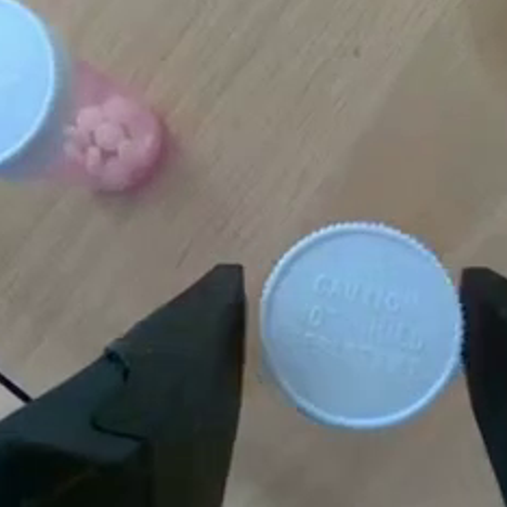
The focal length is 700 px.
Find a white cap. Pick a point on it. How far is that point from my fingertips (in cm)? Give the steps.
Where the fingertips would meet: pixel (366, 302), depth: about 11.0 cm
White cap: pixel (362, 302), depth: about 8.9 cm
Ahead = object depth - fingertip depth = 8.9 - 11.0 = -2.1 cm
Right of the fingertips: about -0.2 cm
Down from the fingertips: about -0.3 cm
Straight-line distance = sqrt(ahead^2 + right^2 + down^2) = sqrt((-2.1)^2 + (-0.2)^2 + (-0.3)^2) = 2.1 cm
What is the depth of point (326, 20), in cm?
15.7
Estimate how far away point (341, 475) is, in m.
0.148
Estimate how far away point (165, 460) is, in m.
0.059
